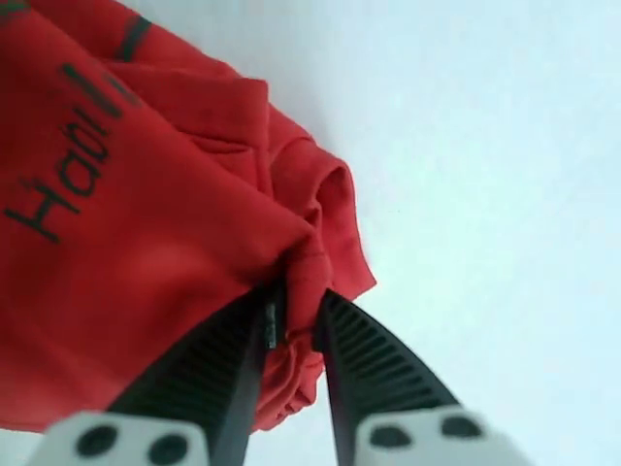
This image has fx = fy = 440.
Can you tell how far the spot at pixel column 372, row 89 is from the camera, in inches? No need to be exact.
Maybe 5 in.
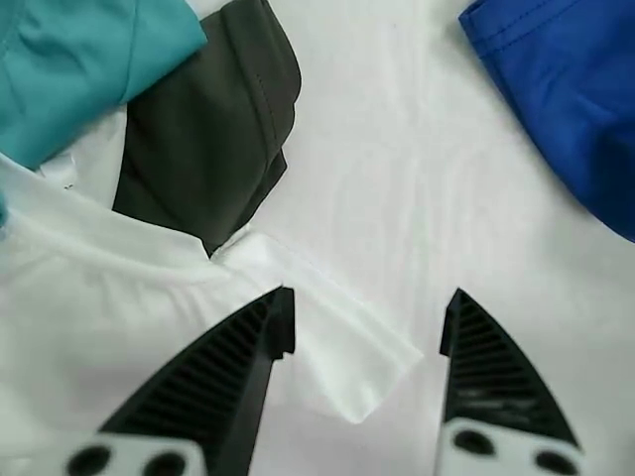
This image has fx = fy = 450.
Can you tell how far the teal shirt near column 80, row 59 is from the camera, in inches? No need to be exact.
Maybe 7 in.
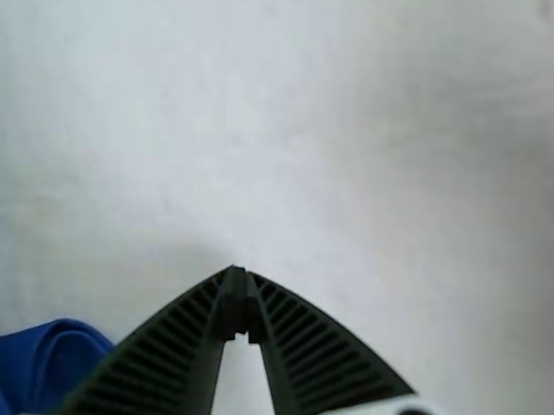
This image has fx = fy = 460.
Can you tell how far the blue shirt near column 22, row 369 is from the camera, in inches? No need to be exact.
Maybe 5 in.
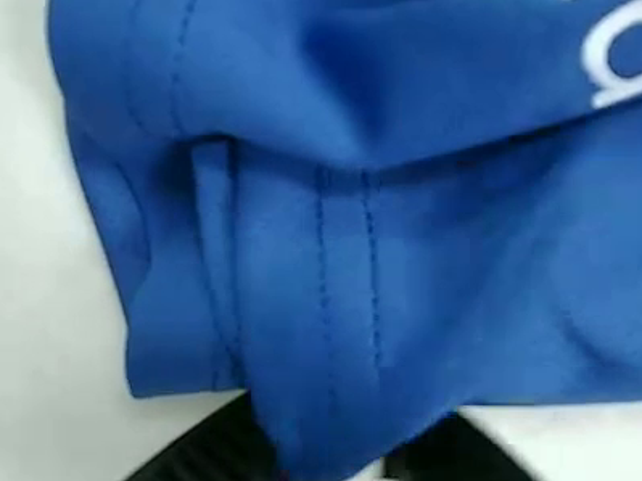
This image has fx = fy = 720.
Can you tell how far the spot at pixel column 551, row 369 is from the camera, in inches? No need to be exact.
Maybe 5 in.
